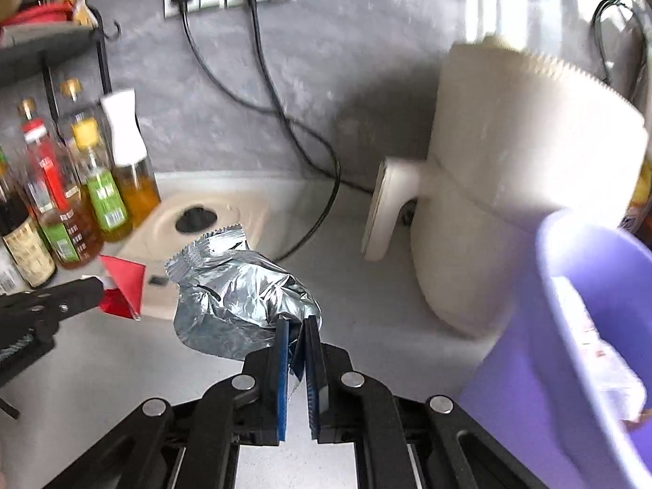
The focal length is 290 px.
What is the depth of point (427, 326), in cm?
25.8
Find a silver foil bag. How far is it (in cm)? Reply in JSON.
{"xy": [234, 292], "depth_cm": 11.7}
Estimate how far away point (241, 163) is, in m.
0.407
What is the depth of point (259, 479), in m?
0.159
